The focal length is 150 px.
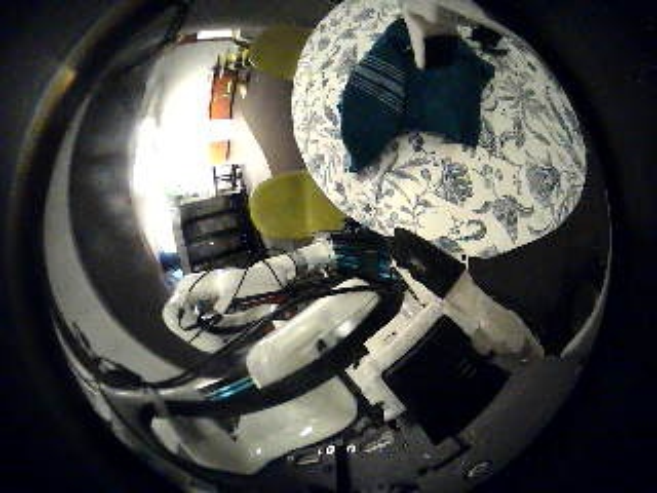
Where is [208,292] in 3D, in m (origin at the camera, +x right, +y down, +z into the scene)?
(-0.341, 0.140, 0.363)

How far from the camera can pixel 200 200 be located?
2790 mm

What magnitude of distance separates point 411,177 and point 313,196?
2.826 feet

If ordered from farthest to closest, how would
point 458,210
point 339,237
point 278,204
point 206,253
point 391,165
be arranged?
point 206,253
point 278,204
point 339,237
point 391,165
point 458,210

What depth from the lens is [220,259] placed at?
304.9 cm

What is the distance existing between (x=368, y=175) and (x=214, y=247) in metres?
3.71

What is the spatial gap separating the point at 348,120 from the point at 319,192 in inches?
31.33

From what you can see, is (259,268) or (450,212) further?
(259,268)

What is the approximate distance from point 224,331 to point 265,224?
78.9 centimetres

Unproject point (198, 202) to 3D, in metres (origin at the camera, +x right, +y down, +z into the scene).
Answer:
(-2.897, -0.918, 2.764)

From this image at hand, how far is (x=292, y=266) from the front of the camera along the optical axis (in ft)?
1.80

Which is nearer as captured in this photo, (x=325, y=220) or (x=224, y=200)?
(x=325, y=220)

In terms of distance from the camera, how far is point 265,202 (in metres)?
0.97

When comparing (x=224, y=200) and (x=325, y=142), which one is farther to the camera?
(x=224, y=200)

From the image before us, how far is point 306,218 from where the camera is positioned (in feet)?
3.87

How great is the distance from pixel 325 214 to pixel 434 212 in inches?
31.78

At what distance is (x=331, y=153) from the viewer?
42.7 centimetres

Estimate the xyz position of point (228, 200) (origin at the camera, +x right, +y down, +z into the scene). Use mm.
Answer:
(-2350, -1024, 3233)

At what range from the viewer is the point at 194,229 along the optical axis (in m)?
2.72

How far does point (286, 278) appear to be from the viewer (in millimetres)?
496

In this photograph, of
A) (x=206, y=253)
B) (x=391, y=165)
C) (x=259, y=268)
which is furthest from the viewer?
(x=206, y=253)

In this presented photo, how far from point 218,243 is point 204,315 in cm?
345.2

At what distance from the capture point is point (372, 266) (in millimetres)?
522
